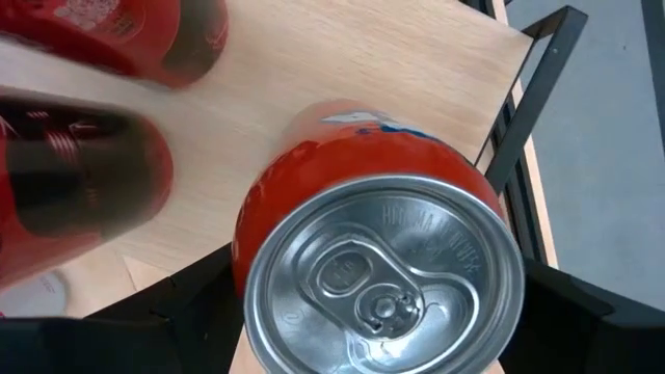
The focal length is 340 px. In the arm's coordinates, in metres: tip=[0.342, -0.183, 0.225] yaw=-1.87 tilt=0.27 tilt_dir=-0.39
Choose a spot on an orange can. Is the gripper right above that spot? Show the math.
Orange can: pixel (379, 259)
Going straight down, the gripper lands at: (362, 247)
Offset right in the picture ~ 0.000 m
Offset up in the picture ~ 0.008 m, after correcting for the viewing angle (in raw pixels, the point is below the landing spot)
Picture right, in the arm's axes = (cos(yaw), sin(yaw)) = (cos(-1.87), sin(-1.87)) = (-0.295, -0.956)
Picture up, in the arm's axes = (-sin(yaw), cos(yaw)) = (0.956, -0.295)
Move = offset right * picture right + offset up * picture up = 0.000 * (-0.295, -0.956) + 0.008 * (0.956, -0.295) = (0.008, -0.002) m
New position = tip + move = (0.342, -0.183) + (0.008, -0.002) = (0.350, -0.185) m
Length of the move = sqrt(0.008**2 + (-0.002)**2) = 0.008 m
Lined up (within 0.02 m)? 0.008 < 0.02, so yes
